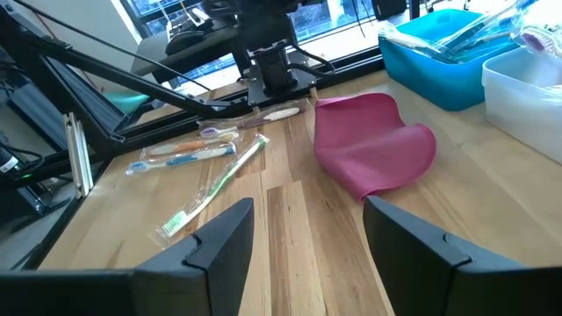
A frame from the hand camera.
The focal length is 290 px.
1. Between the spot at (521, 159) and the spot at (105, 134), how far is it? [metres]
0.623 m
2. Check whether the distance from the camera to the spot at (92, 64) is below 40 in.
yep
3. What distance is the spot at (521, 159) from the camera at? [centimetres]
27.2 cm
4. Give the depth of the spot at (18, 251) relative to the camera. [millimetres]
1852 mm
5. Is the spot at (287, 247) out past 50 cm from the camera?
nope
